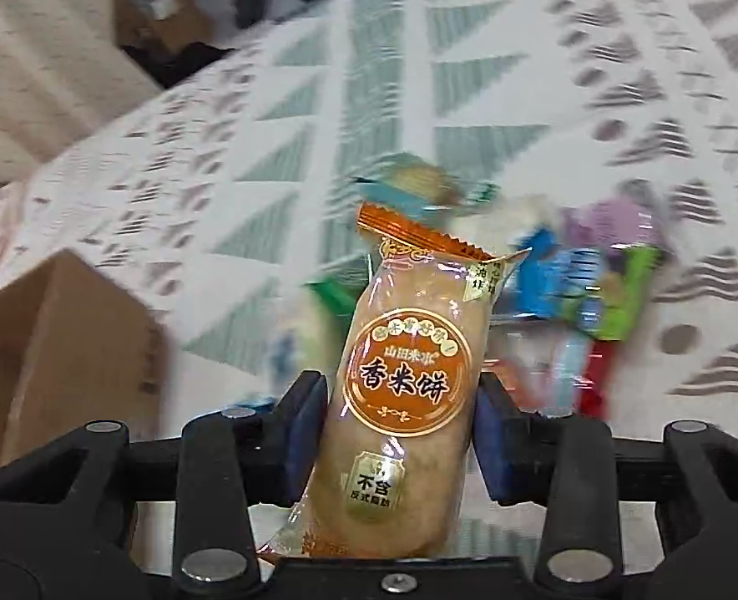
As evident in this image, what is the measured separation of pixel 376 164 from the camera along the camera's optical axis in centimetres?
40.8

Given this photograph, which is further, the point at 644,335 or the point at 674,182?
the point at 674,182

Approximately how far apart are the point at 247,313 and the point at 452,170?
15.4 centimetres

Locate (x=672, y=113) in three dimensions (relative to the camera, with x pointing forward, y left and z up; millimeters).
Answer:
(300, -165, 99)

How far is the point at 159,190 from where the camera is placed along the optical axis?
1.908ft

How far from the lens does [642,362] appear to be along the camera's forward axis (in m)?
0.238

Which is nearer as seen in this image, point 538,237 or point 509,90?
point 538,237

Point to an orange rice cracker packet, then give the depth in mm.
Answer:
(411, 396), 128 mm

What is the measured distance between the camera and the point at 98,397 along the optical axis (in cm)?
32.1

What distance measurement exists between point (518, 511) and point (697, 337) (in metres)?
0.101

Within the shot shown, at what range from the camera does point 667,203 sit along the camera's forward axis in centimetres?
27.5

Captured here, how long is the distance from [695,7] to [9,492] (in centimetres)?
41.8

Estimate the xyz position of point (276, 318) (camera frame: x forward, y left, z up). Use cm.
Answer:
(37.0, 5.5, -1.2)

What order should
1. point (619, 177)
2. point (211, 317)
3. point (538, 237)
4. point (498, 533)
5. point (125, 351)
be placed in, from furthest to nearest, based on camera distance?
point (211, 317)
point (125, 351)
point (619, 177)
point (538, 237)
point (498, 533)

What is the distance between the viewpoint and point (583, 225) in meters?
0.271

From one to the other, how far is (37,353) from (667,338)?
0.996ft

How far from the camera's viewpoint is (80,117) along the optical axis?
928 mm

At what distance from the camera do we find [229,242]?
0.444m
